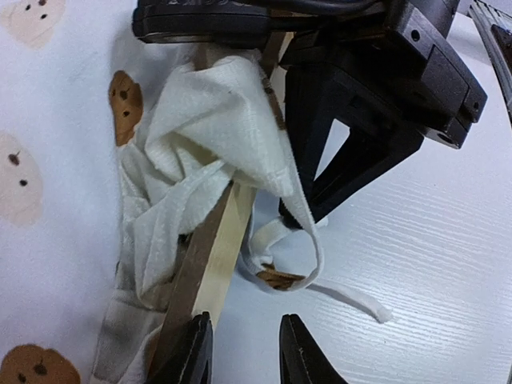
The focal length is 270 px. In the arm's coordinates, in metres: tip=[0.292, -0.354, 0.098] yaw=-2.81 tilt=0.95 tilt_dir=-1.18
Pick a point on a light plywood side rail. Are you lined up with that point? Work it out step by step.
Light plywood side rail: at (218, 256)
Where the gripper would land if lowered straight down: (259, 326)
Error right in the image ≈ -0.012 m
Error up in the image ≈ 0.030 m
Image right, in the arm's axes = (cos(yaw), sin(yaw)) = (cos(-2.81), sin(-2.81)) = (-0.946, -0.326)
Image up, in the arm's axes = (-sin(yaw), cos(yaw)) = (0.326, -0.946)
Move = error right × image right + error up × image up = -0.012 × (-0.946, -0.326) + 0.030 × (0.326, -0.946) = (0.021, -0.024) m
New position = tip + move = (0.292, -0.354) + (0.021, -0.024) = (0.313, -0.378) m
Distance to move = √(0.021² + (-0.024)²) = 0.032 m
Lined up (within 0.02 m)? 0.032 ≥ 0.02, so no
